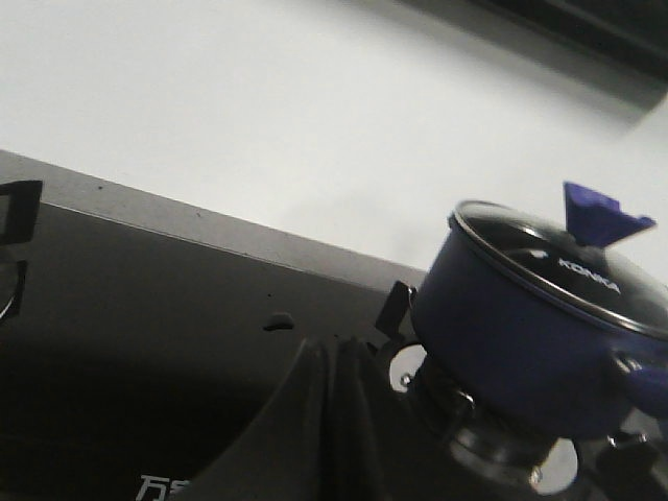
- So how far is the surface at (144, 186) from the surface at (381, 23)?
[A] 5.6 cm
[B] 30.2 cm
[C] 9.8 cm
[D] 17.3 cm
- [B] 30.2 cm
- Which is closer to where the photo was taken from, the surface at (135, 384) or the surface at (144, 186)?
[A] the surface at (135, 384)
[B] the surface at (144, 186)
- [A] the surface at (135, 384)
- The surface at (291, 162) farther than the surface at (207, 437) by?
[A] 17.4 cm
[B] 27.0 cm
- [B] 27.0 cm
- Give me the range from the camera to the surface at (521, 320).
[A] 29.0 cm
[B] 6.9 cm
[C] 3.4 cm
[D] 14.2 cm
- [A] 29.0 cm
